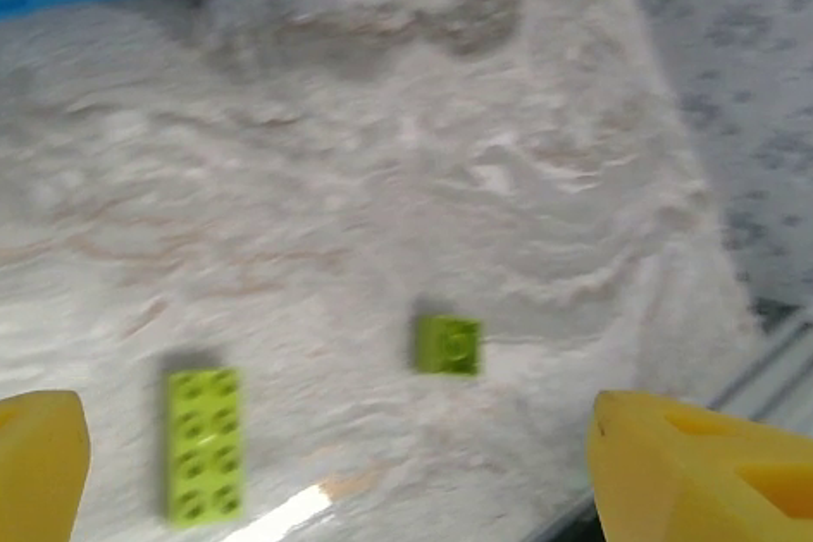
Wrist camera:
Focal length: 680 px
For my lab report, what is the width of the small green brick located at (448, 344) (inches)?
Answer:
1.4
Could a parallel gripper set to 3 inches close around the long green brick located at (202, 441)? (yes/no)
Answer:
yes
How far back from the lens is the long green brick located at (202, 441) (inches)?
Answer:
11.5
From the image, estimate how long the long green brick located at (202, 441) really is. Report lengths in inches.
Answer:
2.5
